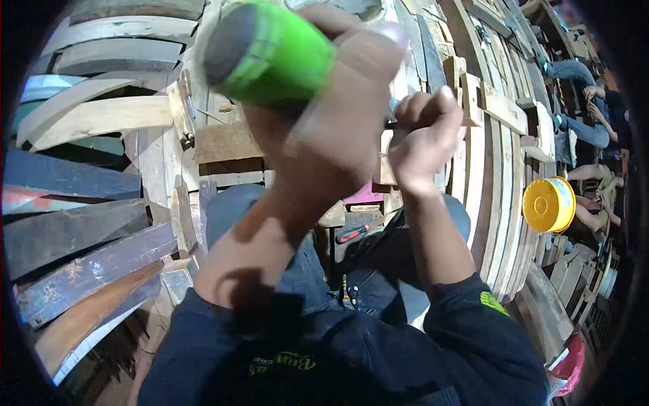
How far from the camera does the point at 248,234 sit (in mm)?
150

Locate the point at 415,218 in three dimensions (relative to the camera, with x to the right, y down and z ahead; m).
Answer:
(0.115, 0.013, 0.239)

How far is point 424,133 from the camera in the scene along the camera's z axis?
16.3 cm

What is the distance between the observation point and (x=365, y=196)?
0.660 m

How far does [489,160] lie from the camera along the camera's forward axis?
56.0 centimetres

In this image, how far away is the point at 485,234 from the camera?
2.009 feet

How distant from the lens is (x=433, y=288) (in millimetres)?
266

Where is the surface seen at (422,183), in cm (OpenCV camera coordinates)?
(10.8, -2.6, 20.4)

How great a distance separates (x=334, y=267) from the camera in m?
0.696

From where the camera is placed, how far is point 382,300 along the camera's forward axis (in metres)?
0.375

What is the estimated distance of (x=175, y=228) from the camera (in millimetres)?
531

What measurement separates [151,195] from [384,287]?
770 mm

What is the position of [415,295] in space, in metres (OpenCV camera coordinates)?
(0.181, 0.169, 0.346)
